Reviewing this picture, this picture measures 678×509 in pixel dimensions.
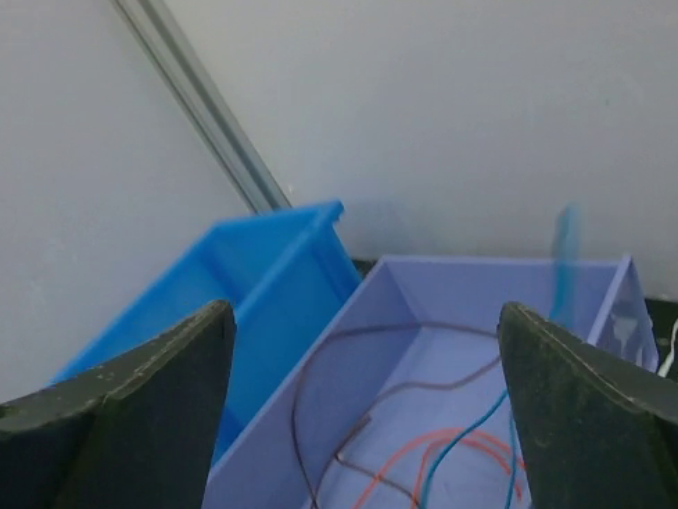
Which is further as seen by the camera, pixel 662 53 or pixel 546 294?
pixel 546 294

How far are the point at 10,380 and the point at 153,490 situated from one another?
0.43 meters

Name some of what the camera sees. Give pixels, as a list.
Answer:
- blurred blue strand (563, 251)

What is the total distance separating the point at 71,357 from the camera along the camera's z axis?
0.48 meters

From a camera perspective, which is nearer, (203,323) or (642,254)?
(203,323)

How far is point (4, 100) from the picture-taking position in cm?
43.4

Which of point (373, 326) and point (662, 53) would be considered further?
point (373, 326)

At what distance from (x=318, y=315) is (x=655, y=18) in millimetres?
261

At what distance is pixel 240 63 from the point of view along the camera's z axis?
456 mm

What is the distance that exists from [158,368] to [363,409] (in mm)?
277

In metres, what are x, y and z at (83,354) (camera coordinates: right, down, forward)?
(-0.180, 0.071, 0.395)

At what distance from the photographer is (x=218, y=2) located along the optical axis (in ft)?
1.38

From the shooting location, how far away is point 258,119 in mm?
499

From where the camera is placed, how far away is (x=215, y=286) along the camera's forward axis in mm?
480

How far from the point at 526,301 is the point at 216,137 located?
1.091 ft

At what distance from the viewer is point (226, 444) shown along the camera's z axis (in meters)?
0.31

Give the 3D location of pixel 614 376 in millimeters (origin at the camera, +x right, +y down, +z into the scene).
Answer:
(48, 21, 91)

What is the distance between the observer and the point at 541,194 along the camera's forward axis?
33.5cm
